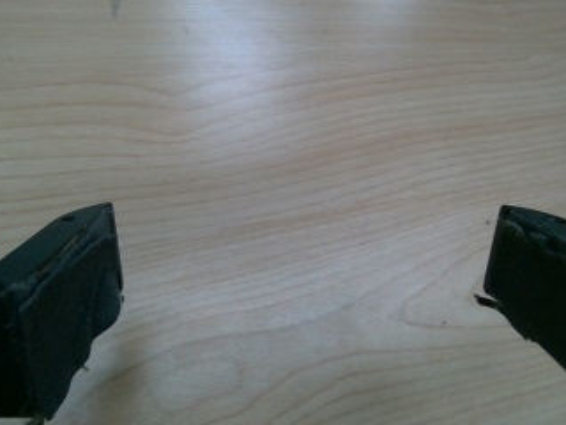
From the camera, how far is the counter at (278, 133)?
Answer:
6.5 inches.
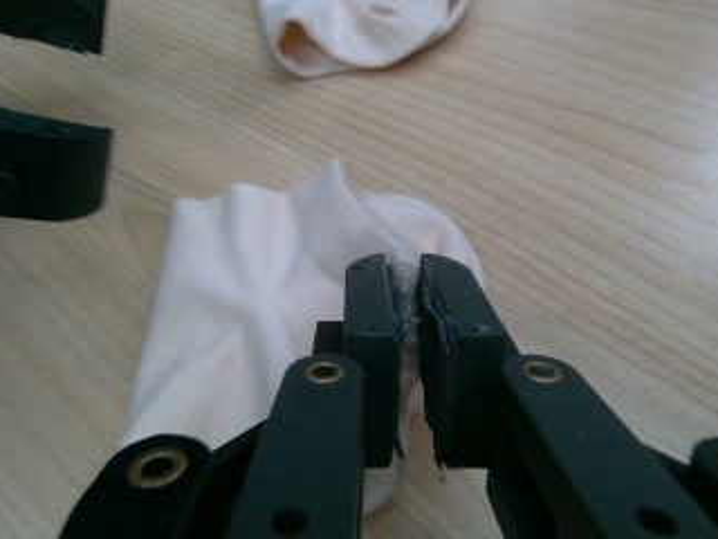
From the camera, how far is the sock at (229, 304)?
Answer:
4.9 inches.
